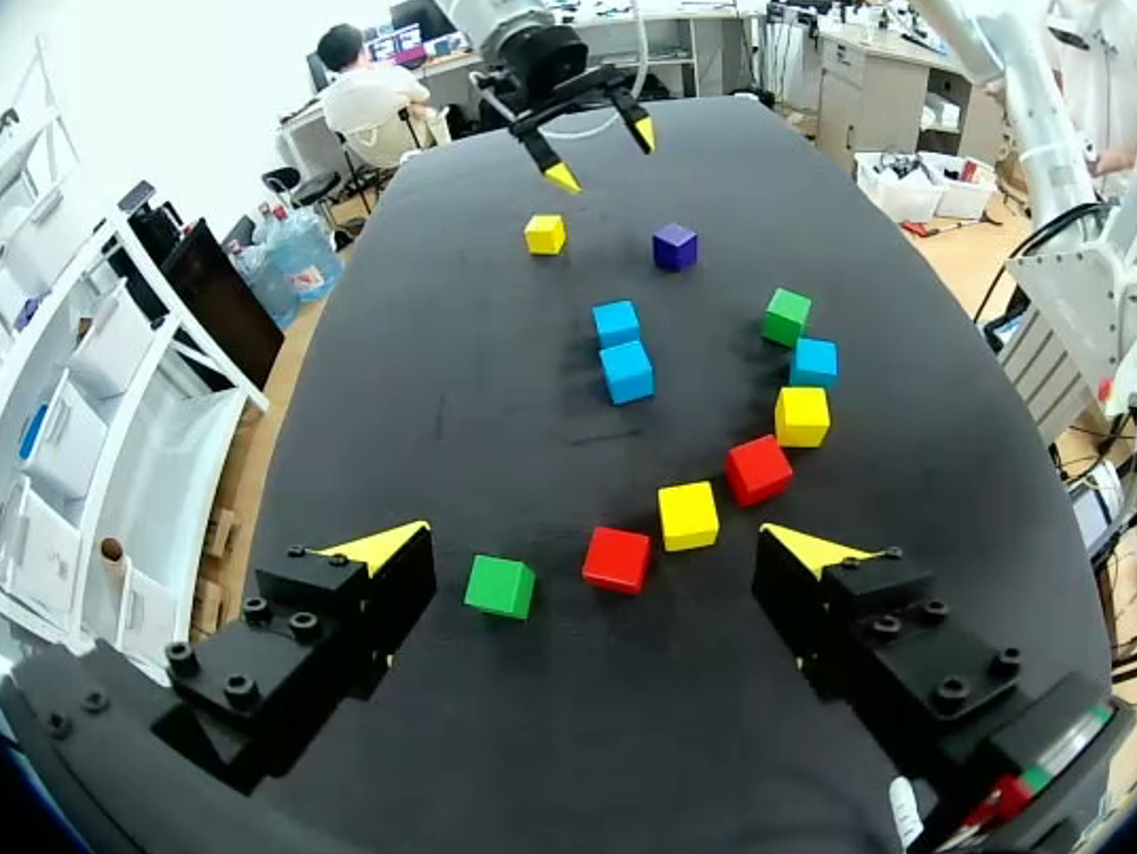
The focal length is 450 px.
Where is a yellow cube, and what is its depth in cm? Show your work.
Pixel: (687, 505)
Endpoints: (661, 520), (716, 511)
Apparent size = sqrt((716 - 661)^2 + (520 - 511)^2) = 56 px
True size ≈ 3.1 cm
Distance from the camera = focal length * true size / apparent size = 450 * 3.1 / 56 = 24.9 cm
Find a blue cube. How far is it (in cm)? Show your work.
Pixel: (629, 378)
Endpoints: (620, 344), (635, 399)
Apparent size = sqrt((635 - 620)^2 + (399 - 344)^2) = 57 px
True size ≈ 4.1 cm
Distance from the camera = focal length * true size / apparent size = 450 * 4.1 / 57 = 32.4 cm
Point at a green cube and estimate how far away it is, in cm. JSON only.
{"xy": [498, 581], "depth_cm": 22.4}
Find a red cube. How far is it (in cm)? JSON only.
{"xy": [756, 465], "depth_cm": 24.7}
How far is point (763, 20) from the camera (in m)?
1.842
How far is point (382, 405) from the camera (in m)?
0.357
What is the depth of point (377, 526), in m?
0.284
